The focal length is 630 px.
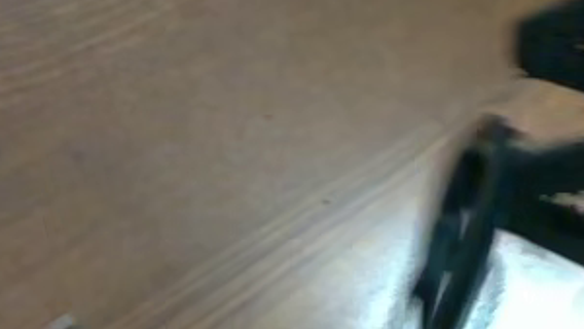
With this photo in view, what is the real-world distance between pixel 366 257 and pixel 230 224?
0.104 meters

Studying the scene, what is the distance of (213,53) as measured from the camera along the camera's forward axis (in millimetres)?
430

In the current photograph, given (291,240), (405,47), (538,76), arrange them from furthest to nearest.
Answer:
(405,47) > (291,240) > (538,76)

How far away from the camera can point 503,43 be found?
546 mm

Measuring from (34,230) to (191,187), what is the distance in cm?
8.9

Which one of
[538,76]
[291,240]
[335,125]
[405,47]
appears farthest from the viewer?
[405,47]

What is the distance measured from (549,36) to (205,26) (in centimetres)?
29.1

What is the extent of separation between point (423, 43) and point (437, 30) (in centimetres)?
2.0

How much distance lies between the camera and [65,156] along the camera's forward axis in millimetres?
383

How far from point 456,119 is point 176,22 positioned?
22.7 cm

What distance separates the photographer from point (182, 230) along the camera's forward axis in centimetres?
40.3

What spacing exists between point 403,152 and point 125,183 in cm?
20.2

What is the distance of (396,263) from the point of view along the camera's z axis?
0.464m

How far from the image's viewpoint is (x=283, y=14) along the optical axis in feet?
1.498

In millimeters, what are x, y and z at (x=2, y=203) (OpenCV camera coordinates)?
(-149, 22, 367)

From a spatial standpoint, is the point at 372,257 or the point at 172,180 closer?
the point at 172,180

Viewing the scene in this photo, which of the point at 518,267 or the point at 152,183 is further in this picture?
the point at 518,267

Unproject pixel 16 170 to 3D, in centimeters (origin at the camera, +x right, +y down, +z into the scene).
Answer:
(-14.4, 0.4, 37.2)

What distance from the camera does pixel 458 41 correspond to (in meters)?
0.523

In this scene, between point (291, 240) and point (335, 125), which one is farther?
point (335, 125)

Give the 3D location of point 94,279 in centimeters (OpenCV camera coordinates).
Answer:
(-10.8, 6.5, 37.8)

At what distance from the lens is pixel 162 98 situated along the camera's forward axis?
0.412 meters

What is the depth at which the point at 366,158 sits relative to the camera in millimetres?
467
